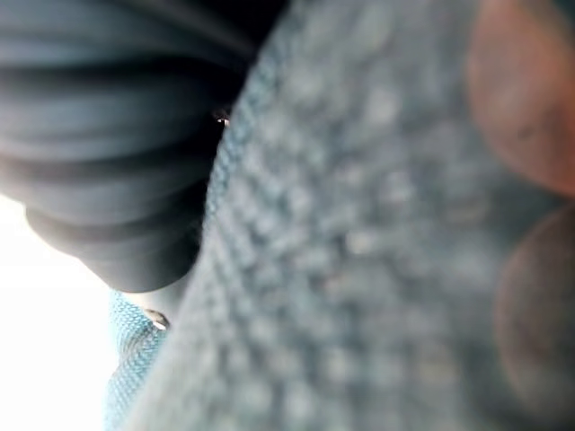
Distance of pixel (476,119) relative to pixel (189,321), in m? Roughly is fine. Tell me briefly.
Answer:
Measured in 3D, the distance from pixel (189,321) to pixel (476,119) is 0.07 m.
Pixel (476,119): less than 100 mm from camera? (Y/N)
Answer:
Y
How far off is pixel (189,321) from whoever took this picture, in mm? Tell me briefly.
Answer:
The camera is separated from pixel (189,321) by 50 mm.
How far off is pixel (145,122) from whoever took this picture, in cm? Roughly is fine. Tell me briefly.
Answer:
The depth of pixel (145,122) is 5 cm.
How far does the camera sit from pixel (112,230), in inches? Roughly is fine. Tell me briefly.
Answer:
In this image, the depth of pixel (112,230) is roughly 3 in.
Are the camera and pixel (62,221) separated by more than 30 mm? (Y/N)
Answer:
Y
